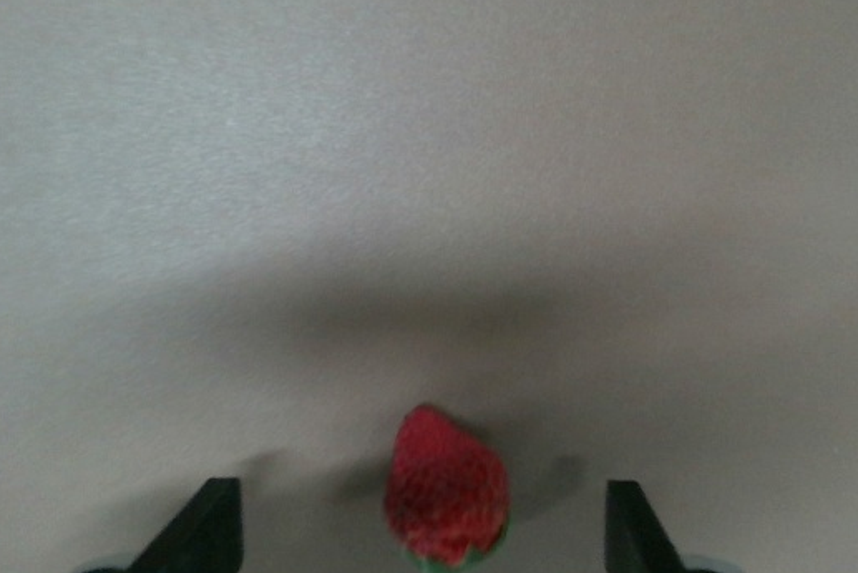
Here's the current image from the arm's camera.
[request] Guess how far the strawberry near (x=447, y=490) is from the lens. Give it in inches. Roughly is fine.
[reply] 6 in.
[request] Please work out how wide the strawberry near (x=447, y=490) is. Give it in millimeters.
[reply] 33 mm.
